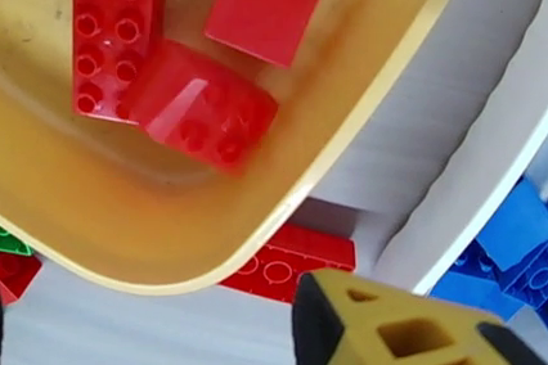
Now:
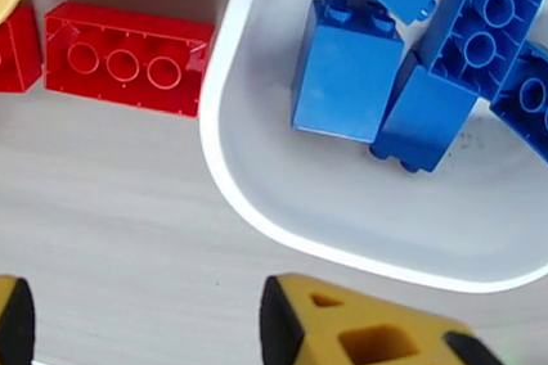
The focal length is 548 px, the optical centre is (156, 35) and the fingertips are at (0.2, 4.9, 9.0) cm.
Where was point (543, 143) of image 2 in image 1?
out of view
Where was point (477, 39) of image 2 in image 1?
[542, 272]
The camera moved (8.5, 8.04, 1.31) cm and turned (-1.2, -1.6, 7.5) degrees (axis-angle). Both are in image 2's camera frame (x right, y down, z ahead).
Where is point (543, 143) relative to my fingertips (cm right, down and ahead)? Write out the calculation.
Same point in image 1: out of view, so can't triangulate
Estimated depth ≈ 15.6 cm
Right of the camera ≈ 14.2 cm
Down from the camera ≈ 4.0 cm
Offset = (right, down, depth) - fingertips = (14.2, 4.0, 15.6) - (0.2, 4.9, 9.0) = (14.0, -0.9, 6.6) cm
Between the fingers? no
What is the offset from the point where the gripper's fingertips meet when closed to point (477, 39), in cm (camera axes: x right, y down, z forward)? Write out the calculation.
Same point in image 1: (542, 272)
Lens distortion: too large to triangulate
Estimated depth ≈ 16.8 cm
Right of the camera ≈ 11.5 cm
Down from the camera ≈ 0.1 cm
Offset = (right, down, depth) - fingertips = (11.5, 0.1, 16.8) - (0.2, 4.9, 9.0) = (11.3, -4.8, 7.8) cm
Between the fingers? no
